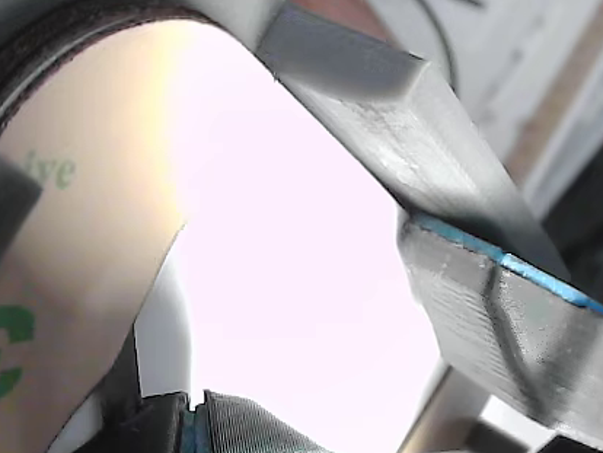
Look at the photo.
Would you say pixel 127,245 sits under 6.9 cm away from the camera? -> no
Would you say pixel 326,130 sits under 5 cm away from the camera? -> no
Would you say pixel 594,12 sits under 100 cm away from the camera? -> no
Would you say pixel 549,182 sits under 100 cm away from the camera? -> no
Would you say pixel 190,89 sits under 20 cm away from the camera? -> yes
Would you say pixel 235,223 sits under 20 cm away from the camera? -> yes
